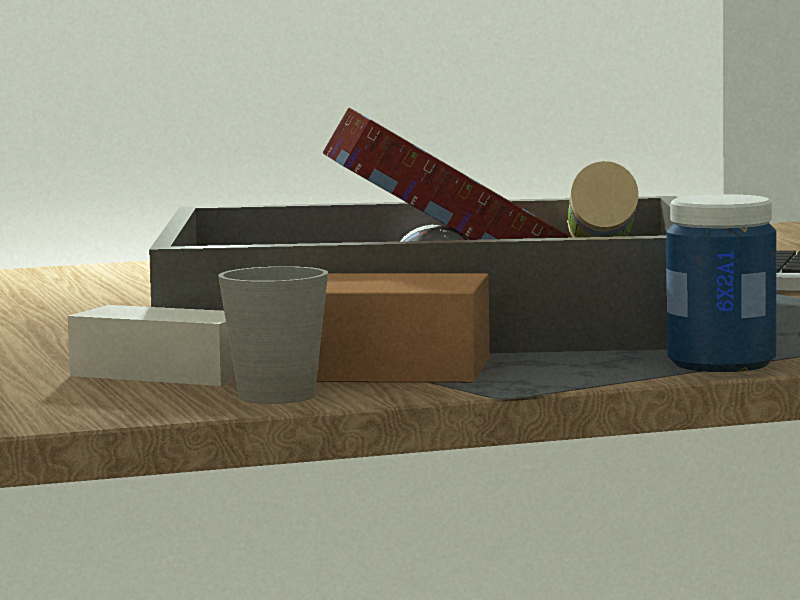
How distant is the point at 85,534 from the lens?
4.565 meters

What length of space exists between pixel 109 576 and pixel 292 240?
2443mm

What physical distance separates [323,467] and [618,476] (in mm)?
604

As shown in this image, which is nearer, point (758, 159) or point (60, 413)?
point (60, 413)

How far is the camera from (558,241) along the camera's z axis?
65.47 inches

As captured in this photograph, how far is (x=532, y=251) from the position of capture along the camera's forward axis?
1.664 metres

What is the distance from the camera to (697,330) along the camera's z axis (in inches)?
62.20

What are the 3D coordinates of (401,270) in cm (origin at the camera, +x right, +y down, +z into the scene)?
(0.1, -2.0, 166.5)

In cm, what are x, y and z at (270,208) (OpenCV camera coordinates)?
(-9.9, -7.0, 190.6)

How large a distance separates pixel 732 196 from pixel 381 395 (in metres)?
0.269

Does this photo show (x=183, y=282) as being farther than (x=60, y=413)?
Yes

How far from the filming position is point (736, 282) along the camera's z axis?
1570 millimetres

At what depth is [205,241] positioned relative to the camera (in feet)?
6.265

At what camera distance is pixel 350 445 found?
1.491 m

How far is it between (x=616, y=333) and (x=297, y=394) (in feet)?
0.856

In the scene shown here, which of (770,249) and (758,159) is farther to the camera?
(758,159)

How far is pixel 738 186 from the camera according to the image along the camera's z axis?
696.4 centimetres

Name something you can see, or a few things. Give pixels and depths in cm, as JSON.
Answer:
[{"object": "cup", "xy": [274, 330], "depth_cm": 150.1}, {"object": "box", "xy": [405, 327], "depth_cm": 156.6}]
